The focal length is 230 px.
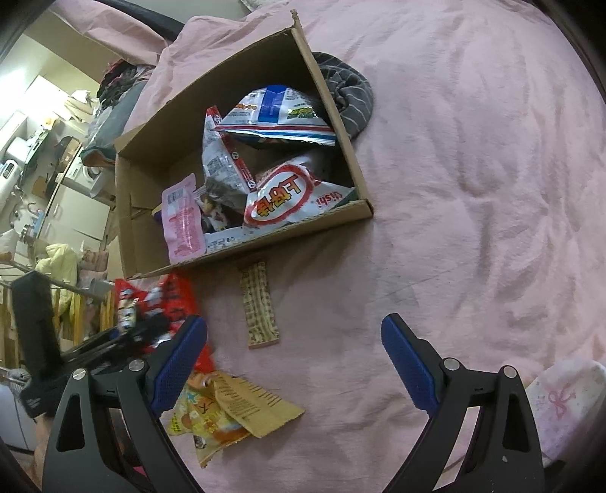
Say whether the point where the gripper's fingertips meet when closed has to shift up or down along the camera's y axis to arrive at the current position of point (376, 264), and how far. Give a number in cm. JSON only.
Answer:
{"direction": "up", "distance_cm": 2.7}

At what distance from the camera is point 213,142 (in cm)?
19.3

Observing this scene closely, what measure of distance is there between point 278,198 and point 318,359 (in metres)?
0.14

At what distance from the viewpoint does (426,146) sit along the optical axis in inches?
7.63

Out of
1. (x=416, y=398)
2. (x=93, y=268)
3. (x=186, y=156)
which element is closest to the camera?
(x=416, y=398)

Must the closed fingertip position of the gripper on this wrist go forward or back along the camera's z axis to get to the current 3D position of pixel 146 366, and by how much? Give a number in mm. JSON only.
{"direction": "back", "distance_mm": 63}

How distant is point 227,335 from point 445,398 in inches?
8.88

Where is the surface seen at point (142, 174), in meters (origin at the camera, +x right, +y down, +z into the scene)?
(-0.223, -0.115, 0.279)

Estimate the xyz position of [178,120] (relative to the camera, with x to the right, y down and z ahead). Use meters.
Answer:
(-0.143, -0.163, 0.230)

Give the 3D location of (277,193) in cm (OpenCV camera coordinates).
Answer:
(-1.3, -4.6, 17.9)

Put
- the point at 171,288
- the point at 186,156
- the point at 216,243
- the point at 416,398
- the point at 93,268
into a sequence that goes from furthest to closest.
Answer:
the point at 93,268 > the point at 186,156 > the point at 216,243 > the point at 171,288 > the point at 416,398

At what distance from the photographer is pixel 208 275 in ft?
0.90

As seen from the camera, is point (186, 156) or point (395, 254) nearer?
point (395, 254)

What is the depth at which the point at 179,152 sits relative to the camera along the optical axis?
0.30 m

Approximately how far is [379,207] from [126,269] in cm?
29.5

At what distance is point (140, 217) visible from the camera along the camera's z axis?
268 millimetres

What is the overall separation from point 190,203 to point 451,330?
0.958 feet

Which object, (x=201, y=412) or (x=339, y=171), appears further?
(x=339, y=171)

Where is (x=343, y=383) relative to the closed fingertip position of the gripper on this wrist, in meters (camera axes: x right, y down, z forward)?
(0.040, 0.072, 0.038)

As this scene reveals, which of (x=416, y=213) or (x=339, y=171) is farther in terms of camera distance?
(x=339, y=171)

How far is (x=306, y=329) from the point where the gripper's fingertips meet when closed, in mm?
80

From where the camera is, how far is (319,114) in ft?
0.53

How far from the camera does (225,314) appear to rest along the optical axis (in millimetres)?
247

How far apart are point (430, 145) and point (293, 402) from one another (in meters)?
0.28

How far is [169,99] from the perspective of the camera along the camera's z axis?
1.650 ft

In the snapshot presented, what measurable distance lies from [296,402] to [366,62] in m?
0.46

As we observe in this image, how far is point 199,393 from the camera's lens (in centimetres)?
18.0
